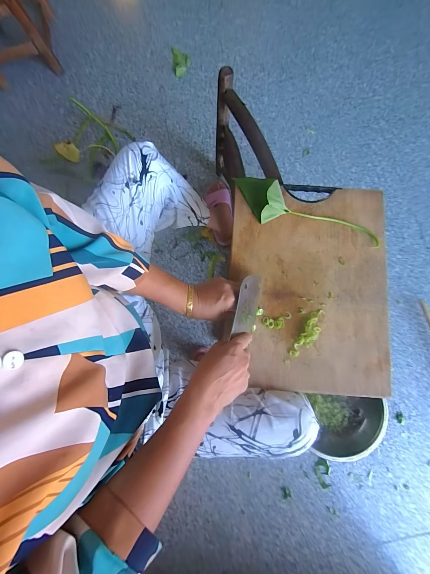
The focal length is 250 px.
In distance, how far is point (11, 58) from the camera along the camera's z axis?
3.164 ft

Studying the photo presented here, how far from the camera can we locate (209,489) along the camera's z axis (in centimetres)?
75.7

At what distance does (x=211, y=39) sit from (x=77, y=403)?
1436 millimetres

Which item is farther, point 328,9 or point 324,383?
point 328,9

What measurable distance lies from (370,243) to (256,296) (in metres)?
0.253

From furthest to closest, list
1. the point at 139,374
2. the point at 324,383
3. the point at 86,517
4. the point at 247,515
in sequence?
the point at 247,515, the point at 324,383, the point at 139,374, the point at 86,517

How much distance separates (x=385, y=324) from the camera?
0.467 m

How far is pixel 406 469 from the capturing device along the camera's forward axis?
2.470 feet

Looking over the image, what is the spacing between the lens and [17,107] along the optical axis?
104.4 cm

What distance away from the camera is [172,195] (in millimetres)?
586

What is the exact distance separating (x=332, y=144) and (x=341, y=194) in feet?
1.991

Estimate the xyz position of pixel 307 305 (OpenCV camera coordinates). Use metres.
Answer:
(0.175, 0.036, 0.472)

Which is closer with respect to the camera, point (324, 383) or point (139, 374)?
point (139, 374)

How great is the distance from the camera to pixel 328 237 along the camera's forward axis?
495mm

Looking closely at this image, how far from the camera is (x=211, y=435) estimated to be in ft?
1.297

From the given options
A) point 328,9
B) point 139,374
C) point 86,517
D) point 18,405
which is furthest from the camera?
point 328,9

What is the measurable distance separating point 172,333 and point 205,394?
537 millimetres

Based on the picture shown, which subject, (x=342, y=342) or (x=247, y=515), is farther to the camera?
(x=247, y=515)

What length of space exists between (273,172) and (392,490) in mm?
956

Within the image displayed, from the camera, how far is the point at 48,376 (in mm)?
195

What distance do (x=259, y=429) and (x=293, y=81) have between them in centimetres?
125.2

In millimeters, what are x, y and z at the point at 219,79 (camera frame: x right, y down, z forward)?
(11, -471, 572)

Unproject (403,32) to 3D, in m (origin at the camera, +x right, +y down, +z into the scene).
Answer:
(0.824, -1.110, 1.099)
